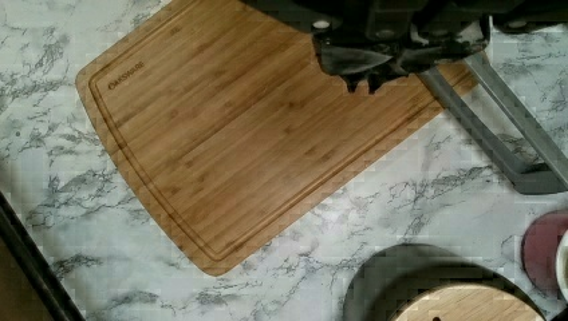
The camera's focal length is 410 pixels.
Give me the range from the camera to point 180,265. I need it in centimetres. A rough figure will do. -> 48 centimetres
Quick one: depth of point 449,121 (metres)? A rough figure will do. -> 0.48 metres
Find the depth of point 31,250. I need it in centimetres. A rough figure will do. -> 43 centimetres
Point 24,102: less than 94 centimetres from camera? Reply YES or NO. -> YES
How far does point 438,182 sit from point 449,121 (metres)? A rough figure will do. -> 0.07 metres
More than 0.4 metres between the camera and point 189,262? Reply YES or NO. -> YES
